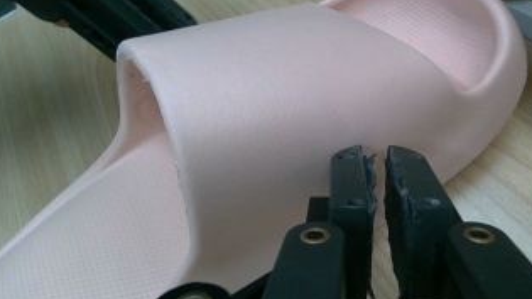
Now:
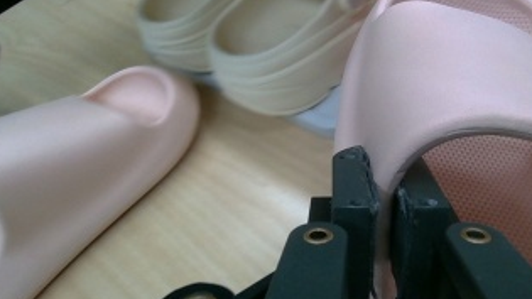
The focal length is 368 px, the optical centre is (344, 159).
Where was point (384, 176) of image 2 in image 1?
moved
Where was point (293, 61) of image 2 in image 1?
out of view
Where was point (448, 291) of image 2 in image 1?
on the gripper
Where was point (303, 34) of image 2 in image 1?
out of view
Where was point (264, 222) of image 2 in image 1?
out of view
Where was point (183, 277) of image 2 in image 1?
out of view
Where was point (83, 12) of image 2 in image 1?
out of view
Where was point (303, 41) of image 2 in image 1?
out of view
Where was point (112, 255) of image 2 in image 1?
out of view
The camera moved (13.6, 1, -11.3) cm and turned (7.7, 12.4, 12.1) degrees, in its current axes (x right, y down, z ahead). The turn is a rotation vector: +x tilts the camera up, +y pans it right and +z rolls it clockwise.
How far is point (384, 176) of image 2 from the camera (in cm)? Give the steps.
In image 1: it moved, so can't triangulate
Depth ≈ 9.0 cm
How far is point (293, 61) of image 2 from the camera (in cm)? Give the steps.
In image 1: out of view, so can't triangulate
Depth ≈ 23.1 cm
